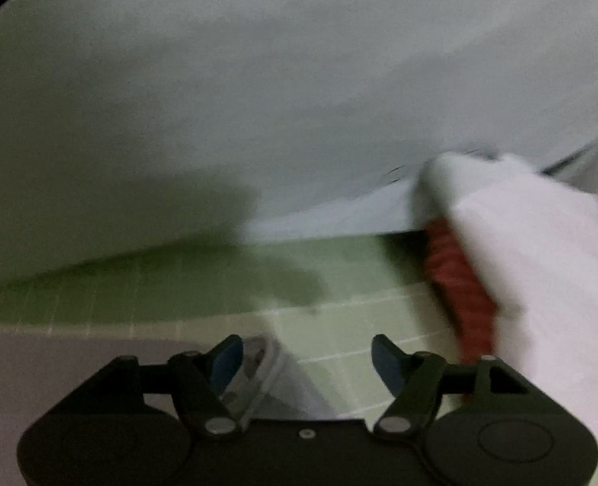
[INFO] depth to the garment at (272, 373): 19.8 cm
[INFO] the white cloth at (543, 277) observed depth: 18.0 cm
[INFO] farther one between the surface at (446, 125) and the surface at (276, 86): The surface at (446, 125)
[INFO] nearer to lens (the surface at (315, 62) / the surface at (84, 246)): The surface at (315, 62)
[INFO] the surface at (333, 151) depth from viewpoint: 20.8 cm
